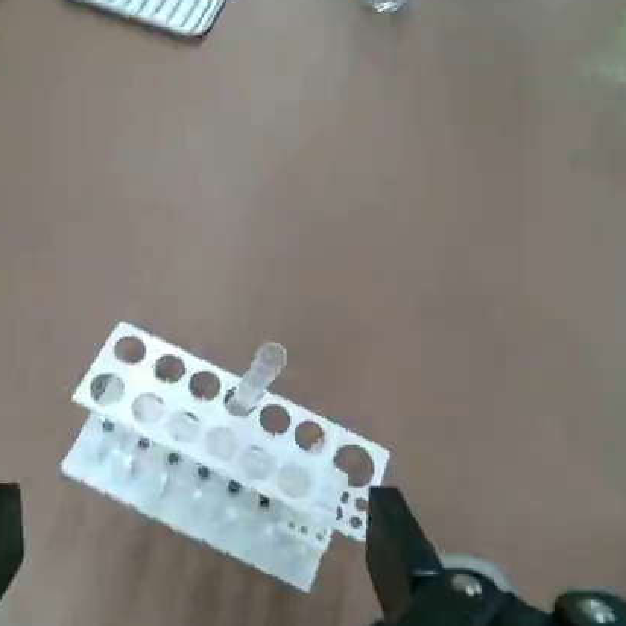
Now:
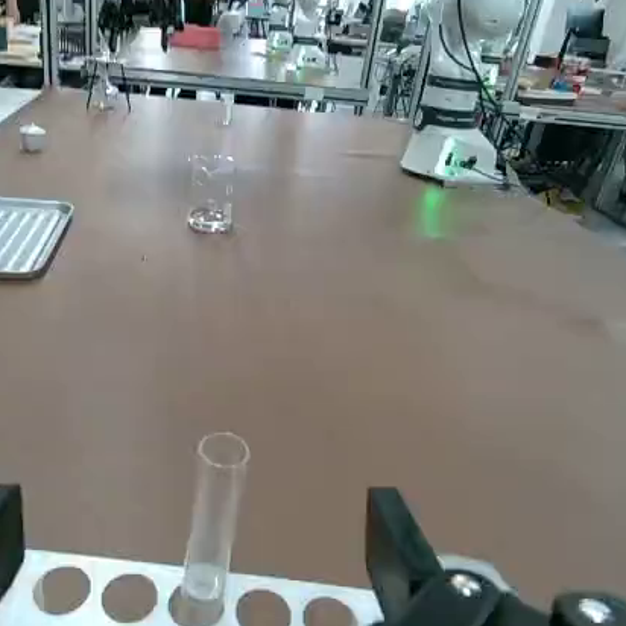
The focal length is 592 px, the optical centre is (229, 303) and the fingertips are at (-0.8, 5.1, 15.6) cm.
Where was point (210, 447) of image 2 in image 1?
[264, 352]
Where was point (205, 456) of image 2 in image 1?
[260, 355]
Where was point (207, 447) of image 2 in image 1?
[263, 351]
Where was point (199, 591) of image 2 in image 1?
[244, 397]
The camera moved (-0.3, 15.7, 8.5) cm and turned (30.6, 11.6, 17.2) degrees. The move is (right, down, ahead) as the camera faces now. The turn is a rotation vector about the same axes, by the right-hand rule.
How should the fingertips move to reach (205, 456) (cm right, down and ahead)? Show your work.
In image 1: (260, 355)
Lens distortion: small
Corrected for the turn = (260, 355) rotated by (-30.6, -11.6, -17.2) degrees = (205, 729)
Shift in y = 729 - 456 = 273 px
Pixels from centre = 729 - 303 = 426 px
Depth = (focal length * move down - pixels from centre * move ahead) / shift = (592 * 15.7 - 426 * 8.5) / 273 = (9294.4 - 3621) / 273 = 5673.4 / 273 = 20.8 cm
Right of the camera = (x - centre x) * depth / focal length = (205 - 229) * 20.8 / 592 = -0.8 cm
Down from the camera = (y - centre y) * depth / focal length = (456 - 303) * 20.8 / 592 = 5.4 cm
Offset = (right, down, depth) - fingertips = (-0.8, 5.4, 20.8) - (-0.8, 5.1, 15.6) = (0.0, 0.3, 5.2) cm
Between the fingers? no
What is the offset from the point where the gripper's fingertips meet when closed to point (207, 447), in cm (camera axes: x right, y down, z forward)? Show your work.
In image 1: (263, 351)
Lens distortion: small
Corrected for the turn = (263, 351) rotated by (-30.6, -11.6, -17.2) degrees = (207, 722)
Shift in y = 722 - 447 = 275 px
Pixels from centre = 722 - 303 = 419 px
Depth = (focal length * move down - pixels from centre * move ahead) / shift = (592 * 15.7 - 419 * 8.5) / 275 = (9294.4 - 3561.5) / 275 = 5732.9 / 275 = 20.8 cm
Right of the camera = (x - centre x) * depth / focal length = (207 - 229) * 20.8 / 592 = -0.8 cm
Down from the camera = (y - centre y) * depth / focal length = (447 - 303) * 20.8 / 592 = 5.1 cm
Offset = (right, down, depth) - fingertips = (-0.8, 5.1, 20.8) - (-0.8, 5.1, 15.6) = (0.0, 0.0, 5.2) cm
Between the fingers? no
